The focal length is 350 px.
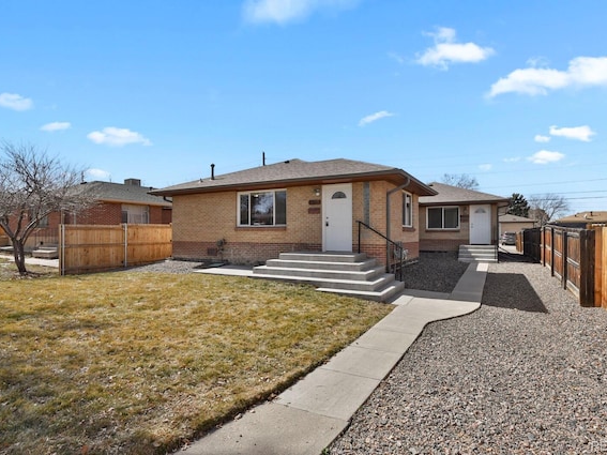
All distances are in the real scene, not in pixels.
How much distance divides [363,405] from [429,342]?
8.05 ft

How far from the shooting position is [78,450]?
2724 mm

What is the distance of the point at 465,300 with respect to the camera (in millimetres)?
8405

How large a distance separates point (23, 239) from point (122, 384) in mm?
12597

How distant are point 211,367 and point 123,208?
72.5 feet

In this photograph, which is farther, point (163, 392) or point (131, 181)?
point (131, 181)

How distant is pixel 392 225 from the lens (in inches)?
468

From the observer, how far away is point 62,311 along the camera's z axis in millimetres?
6760

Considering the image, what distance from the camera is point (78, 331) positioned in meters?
5.57

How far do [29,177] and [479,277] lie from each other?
17141 millimetres

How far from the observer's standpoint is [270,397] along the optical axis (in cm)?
365

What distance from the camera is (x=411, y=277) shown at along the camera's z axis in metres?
11.4

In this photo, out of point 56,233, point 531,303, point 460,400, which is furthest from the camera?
point 56,233

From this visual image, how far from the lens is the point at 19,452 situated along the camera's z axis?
270 cm

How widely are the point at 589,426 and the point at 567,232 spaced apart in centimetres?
840

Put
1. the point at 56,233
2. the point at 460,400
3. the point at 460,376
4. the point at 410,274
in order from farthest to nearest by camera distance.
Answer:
the point at 56,233, the point at 410,274, the point at 460,376, the point at 460,400

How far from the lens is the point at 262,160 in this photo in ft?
71.6

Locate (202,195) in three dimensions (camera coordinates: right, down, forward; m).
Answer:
(-4.16, -1.34, 14.65)

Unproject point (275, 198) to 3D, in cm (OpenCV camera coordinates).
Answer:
(-102, -107, 1299)

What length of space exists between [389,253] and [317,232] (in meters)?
2.56

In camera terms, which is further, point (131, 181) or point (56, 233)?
point (131, 181)

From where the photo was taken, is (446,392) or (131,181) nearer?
(446,392)

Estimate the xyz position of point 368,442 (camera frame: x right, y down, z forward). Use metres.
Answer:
(0.54, 1.78, 2.86)
